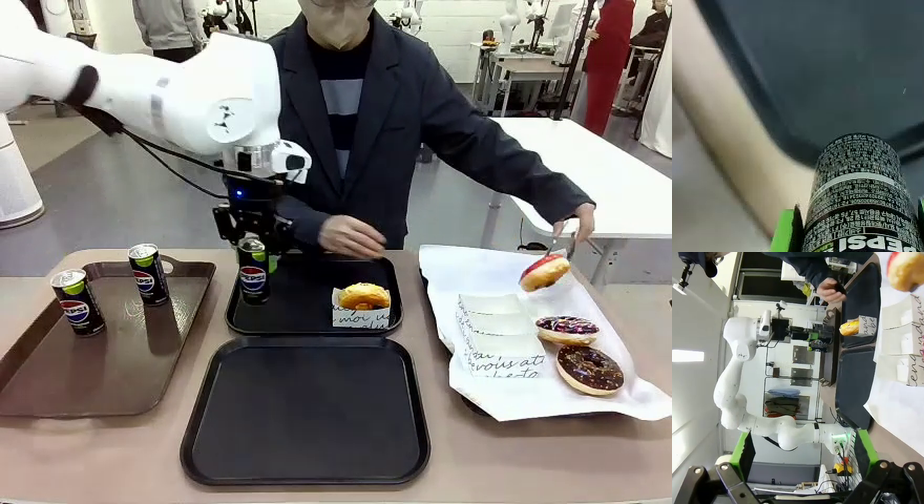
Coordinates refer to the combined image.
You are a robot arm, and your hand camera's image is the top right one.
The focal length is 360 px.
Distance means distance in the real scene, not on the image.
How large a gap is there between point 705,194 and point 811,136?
12.2cm

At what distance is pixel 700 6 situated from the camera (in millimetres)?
262

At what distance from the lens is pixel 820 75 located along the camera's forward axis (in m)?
0.27

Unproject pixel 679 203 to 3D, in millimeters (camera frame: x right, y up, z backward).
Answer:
(-120, -76, -343)

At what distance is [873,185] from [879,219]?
0.02 metres

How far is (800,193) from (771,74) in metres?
0.11

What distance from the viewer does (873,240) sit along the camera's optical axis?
10.4 cm

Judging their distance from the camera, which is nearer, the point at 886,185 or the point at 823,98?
the point at 886,185

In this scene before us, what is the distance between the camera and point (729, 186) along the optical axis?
0.32 metres

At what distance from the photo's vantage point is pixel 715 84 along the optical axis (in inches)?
11.27

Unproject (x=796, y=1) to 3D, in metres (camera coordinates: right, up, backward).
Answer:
(-0.003, 0.089, -0.249)

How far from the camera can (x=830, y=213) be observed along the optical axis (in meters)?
0.12

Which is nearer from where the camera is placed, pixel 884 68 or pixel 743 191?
pixel 884 68

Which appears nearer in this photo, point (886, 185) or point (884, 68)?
point (886, 185)

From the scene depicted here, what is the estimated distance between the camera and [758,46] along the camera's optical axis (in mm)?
267

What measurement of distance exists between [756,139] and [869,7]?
0.14 metres

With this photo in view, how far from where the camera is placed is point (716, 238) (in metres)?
0.35

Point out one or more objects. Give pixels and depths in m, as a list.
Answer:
- Pepsi can (858, 215): 0.116 m
